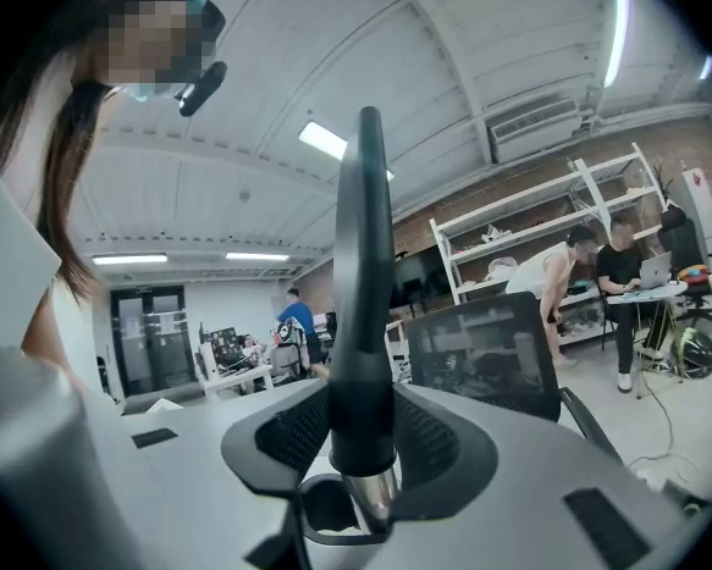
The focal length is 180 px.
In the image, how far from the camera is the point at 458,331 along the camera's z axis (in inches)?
24.20

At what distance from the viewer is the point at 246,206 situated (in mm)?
2522

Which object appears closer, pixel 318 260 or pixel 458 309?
pixel 458 309

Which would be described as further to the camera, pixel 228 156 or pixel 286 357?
pixel 286 357

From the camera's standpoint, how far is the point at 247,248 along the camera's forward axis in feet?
11.53

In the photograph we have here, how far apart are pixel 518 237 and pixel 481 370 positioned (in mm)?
2087

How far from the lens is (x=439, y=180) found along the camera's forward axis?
9.589ft

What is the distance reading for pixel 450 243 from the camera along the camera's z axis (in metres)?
2.79

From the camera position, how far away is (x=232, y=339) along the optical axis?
57.05 inches

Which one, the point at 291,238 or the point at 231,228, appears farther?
the point at 291,238

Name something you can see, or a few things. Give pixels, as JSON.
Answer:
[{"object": "black nozzle", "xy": [363, 295]}]

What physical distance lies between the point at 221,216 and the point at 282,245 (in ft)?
5.55

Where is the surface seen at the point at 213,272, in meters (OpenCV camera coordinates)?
(-3.658, -0.346, 4.112)

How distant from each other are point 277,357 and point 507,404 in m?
2.39

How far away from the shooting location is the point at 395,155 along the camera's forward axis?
89.18 inches

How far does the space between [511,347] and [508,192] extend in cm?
294.9

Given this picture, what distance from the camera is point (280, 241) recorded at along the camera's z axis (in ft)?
12.87

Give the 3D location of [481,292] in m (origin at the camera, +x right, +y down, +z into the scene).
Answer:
(1.849, 0.093, 2.409)
